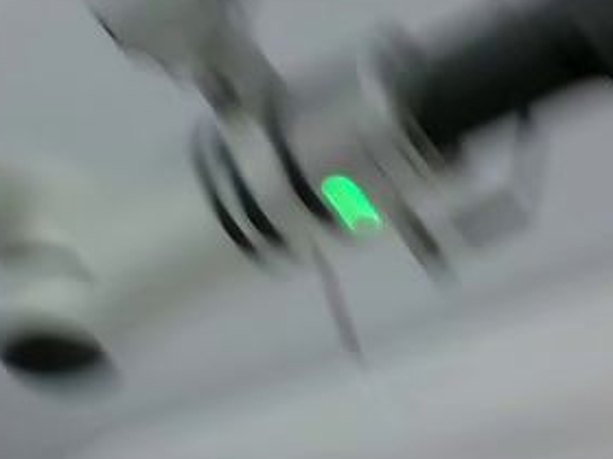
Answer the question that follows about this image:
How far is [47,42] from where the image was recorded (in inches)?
31.16

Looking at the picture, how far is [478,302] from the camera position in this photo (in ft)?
2.816

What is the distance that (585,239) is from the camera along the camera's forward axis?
34.20 inches

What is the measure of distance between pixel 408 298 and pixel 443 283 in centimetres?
2.4

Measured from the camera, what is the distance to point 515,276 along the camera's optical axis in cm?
86.3

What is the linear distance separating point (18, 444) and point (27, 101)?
213 millimetres

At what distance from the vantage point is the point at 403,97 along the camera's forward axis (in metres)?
0.469

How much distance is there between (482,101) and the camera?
461 millimetres

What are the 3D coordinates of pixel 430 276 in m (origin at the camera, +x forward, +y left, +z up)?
(0.853, -0.079, -0.030)

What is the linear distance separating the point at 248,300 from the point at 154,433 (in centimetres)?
10.2

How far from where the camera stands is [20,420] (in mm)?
816

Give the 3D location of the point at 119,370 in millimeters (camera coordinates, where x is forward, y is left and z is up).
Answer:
(820, 116, -88)

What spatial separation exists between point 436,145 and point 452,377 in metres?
0.290

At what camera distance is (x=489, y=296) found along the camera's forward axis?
0.860 m

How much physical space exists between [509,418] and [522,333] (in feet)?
0.426

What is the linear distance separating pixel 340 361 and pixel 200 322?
90mm

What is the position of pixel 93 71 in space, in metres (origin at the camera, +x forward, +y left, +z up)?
(0.799, 0.130, 0.097)

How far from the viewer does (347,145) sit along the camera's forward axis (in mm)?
478
